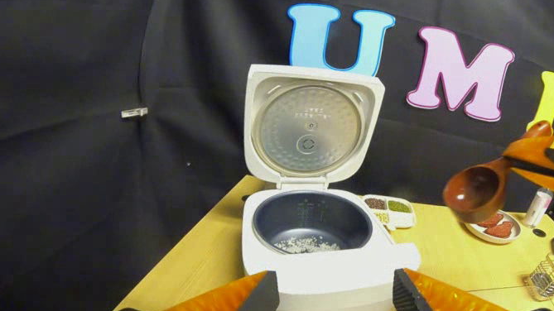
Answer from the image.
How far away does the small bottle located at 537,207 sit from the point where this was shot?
506 millimeters
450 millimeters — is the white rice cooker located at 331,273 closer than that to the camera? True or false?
true
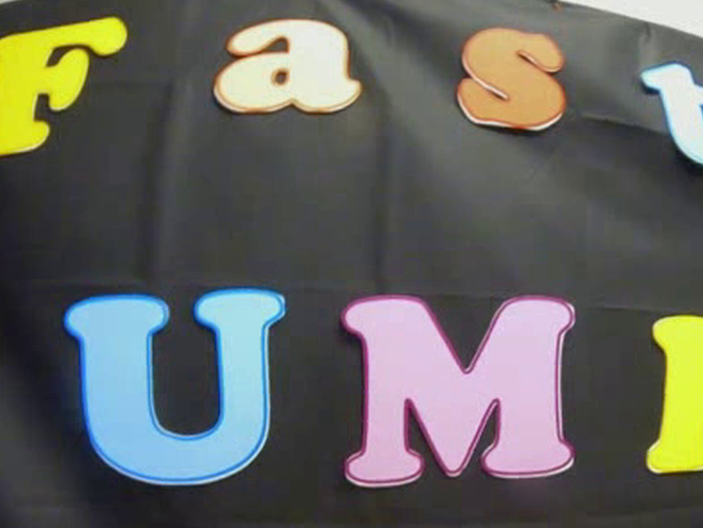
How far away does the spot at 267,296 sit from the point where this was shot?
796 millimeters
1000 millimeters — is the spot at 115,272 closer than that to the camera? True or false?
true
